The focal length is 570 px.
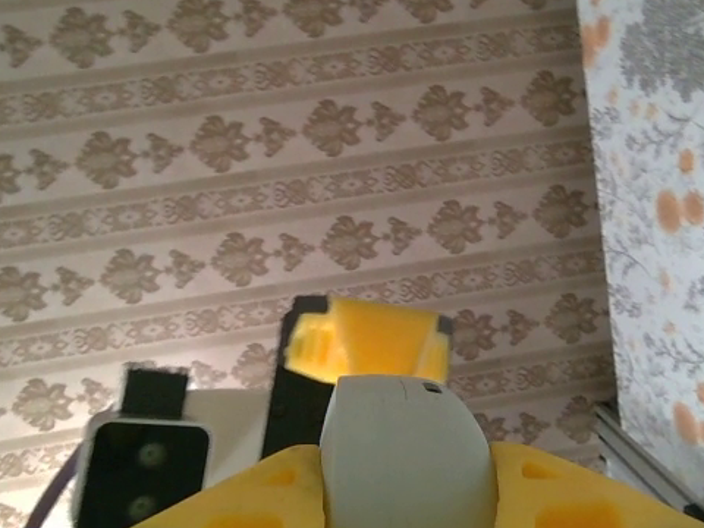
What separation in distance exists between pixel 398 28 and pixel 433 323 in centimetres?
58.6

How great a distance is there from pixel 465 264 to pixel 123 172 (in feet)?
1.421

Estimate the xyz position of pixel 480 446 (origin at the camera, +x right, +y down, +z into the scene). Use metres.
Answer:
(0.019, 0.027, 0.083)

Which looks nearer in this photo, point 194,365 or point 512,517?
point 512,517

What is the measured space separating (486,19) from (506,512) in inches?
27.98

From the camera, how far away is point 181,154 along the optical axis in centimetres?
70.6

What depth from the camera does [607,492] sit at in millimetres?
70

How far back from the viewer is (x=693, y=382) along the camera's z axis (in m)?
0.494

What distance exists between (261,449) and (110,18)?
626 mm

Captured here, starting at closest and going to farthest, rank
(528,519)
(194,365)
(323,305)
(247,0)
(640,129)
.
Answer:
(528,519), (323,305), (640,129), (247,0), (194,365)

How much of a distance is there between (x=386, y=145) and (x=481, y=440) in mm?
644

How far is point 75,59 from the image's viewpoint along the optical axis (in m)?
0.690

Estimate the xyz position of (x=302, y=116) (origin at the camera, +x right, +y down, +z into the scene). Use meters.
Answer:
(-0.059, -0.179, 0.700)

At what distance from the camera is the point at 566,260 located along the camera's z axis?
72.3 centimetres

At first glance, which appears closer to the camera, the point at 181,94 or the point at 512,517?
the point at 512,517

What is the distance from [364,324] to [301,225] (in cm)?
54.5

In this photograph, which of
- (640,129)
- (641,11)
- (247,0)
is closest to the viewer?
(641,11)

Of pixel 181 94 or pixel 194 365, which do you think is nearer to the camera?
pixel 181 94

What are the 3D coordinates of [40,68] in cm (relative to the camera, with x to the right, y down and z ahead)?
(-36.3, -22.9, 69.1)

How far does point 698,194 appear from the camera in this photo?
0.442 m

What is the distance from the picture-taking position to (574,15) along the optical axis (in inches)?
26.77

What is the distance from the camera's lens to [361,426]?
84 mm

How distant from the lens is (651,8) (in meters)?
0.465
